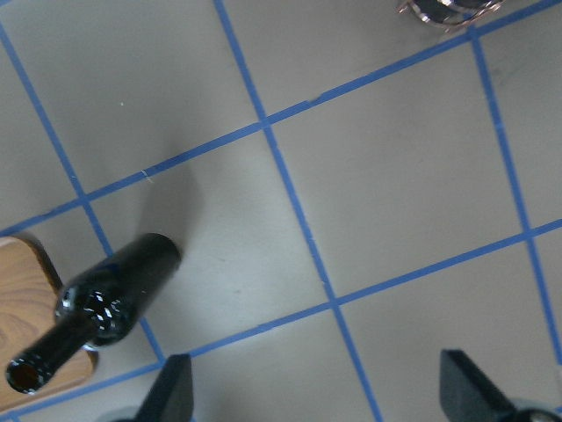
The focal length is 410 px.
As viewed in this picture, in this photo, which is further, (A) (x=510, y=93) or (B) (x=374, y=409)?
(B) (x=374, y=409)

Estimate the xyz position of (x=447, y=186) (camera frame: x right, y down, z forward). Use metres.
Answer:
(0.188, -0.025, 0.474)

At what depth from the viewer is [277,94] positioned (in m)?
0.460

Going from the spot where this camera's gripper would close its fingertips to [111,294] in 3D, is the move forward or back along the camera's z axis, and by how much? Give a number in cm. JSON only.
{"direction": "forward", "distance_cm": 18.8}

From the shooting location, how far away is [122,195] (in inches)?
19.42

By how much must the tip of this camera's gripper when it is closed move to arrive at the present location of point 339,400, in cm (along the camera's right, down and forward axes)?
(6.0, 19.6, 38.1)

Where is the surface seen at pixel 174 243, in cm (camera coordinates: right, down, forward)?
(-13.9, 4.3, 50.3)

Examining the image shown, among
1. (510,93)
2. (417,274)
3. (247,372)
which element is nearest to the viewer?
(510,93)

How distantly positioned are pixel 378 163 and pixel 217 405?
0.386 m

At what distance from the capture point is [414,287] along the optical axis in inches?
19.75

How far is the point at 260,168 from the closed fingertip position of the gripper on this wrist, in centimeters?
33.9

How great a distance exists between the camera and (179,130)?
47.3cm

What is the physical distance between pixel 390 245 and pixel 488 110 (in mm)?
189

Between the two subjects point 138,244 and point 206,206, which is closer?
point 138,244

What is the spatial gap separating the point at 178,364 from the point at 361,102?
38.4 centimetres

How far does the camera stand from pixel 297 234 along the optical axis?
494 mm

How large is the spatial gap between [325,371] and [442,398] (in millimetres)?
413

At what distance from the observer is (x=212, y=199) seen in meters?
0.489

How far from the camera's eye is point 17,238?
0.503m

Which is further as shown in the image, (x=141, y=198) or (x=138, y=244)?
(x=141, y=198)

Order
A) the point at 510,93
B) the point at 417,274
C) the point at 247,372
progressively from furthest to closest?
1. the point at 247,372
2. the point at 417,274
3. the point at 510,93

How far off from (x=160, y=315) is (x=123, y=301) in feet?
0.598

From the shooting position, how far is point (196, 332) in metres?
0.528

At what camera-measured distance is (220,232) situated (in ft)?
1.632

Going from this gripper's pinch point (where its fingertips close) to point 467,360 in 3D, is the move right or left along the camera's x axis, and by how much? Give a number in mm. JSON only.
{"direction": "right", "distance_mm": 49}

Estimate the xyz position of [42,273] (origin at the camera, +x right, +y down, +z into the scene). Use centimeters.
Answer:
(-31.2, 8.4, 51.8)

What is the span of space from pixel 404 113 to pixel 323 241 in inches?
6.88
